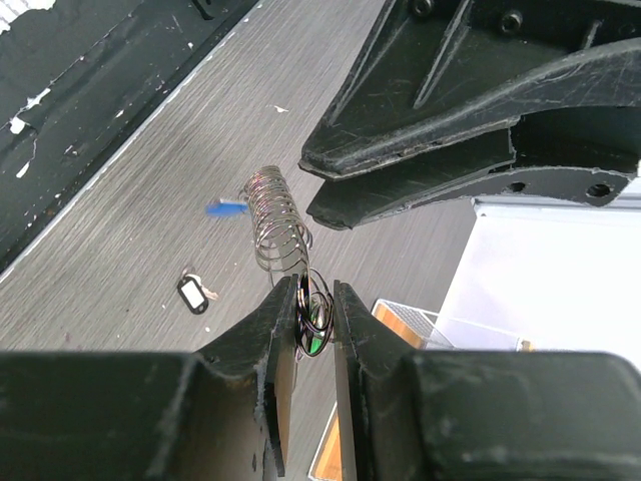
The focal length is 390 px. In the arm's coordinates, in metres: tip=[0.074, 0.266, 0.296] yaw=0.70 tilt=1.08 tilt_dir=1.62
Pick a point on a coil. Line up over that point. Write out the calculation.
Coil: pixel (283, 241)
Where the gripper would land: (74, 237)
Error right in the picture ≈ -0.002 m
Error up in the picture ≈ 0.016 m
Picture right, in the arm's axes = (cos(yaw), sin(yaw)) = (cos(0.70), sin(0.70)) = (0.765, 0.644)
Picture up, in the arm's axes = (-sin(yaw), cos(yaw)) = (-0.644, 0.765)
Move = error right · picture right + error up · picture up = -0.002 · (0.765, 0.644) + 0.016 · (-0.644, 0.765) = (-0.012, 0.011) m
Goal = tip + move = (0.074, 0.266) + (-0.012, 0.011) = (0.062, 0.277) m
Distance to move = √((-0.012)² + 0.011²) = 0.016 m
Already lined up (within 0.02 m)? 0.016 < 0.02, so yes
